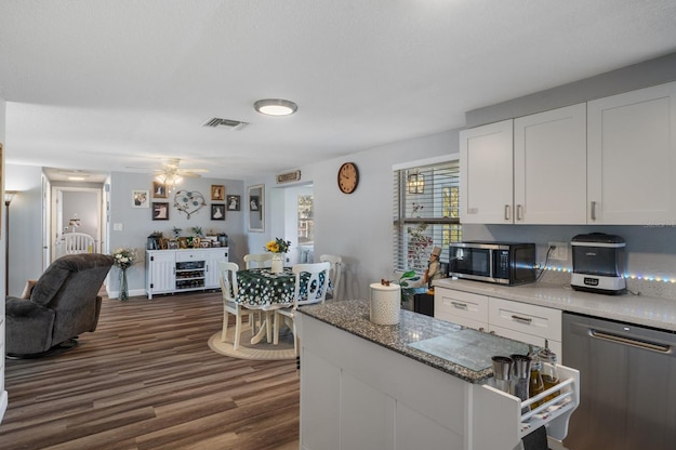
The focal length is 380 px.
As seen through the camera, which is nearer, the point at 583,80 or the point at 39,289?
the point at 583,80

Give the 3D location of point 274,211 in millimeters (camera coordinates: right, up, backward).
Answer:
(-1191, 253, -7092)

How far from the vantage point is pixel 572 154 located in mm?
2454

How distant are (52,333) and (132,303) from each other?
2.64 m

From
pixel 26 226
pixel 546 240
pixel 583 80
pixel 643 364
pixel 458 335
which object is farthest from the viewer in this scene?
pixel 26 226

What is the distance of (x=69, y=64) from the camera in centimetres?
214

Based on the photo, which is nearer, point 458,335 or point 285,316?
point 458,335

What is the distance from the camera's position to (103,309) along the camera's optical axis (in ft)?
19.2

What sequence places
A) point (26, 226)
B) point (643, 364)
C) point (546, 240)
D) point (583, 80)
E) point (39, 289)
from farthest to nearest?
point (26, 226)
point (39, 289)
point (546, 240)
point (583, 80)
point (643, 364)

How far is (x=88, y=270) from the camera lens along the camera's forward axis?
12.9 feet

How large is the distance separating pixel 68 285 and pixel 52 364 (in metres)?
0.75

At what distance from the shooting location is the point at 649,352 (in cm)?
184

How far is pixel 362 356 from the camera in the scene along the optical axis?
163 centimetres

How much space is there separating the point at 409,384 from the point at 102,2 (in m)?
1.93

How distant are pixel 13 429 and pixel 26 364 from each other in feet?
4.58

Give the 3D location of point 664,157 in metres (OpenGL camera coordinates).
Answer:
(1.78, 0.37, -2.08)

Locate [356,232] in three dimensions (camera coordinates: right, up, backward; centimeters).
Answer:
(23, -9, -481)

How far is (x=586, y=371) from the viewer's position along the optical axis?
2.09 m

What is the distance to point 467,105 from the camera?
2.91m

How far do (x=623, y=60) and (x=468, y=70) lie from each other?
2.73 feet

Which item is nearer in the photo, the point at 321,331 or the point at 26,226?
the point at 321,331

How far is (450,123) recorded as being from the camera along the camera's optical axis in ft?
11.2

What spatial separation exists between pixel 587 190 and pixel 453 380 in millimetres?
1800
